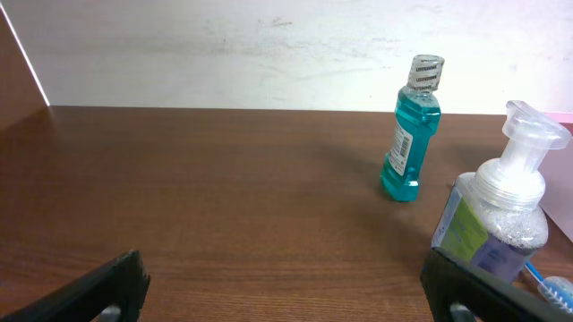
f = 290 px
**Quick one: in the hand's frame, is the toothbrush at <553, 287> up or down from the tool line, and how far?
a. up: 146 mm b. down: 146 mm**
b

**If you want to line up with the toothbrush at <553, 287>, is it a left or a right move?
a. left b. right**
b

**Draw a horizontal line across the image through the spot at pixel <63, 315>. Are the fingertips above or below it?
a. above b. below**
a

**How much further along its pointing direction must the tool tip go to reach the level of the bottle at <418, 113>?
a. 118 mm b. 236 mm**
b

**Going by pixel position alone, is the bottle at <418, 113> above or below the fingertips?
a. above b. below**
a

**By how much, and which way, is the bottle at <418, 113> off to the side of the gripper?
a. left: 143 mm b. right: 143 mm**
b

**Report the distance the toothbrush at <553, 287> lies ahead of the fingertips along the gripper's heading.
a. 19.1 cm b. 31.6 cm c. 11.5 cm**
c

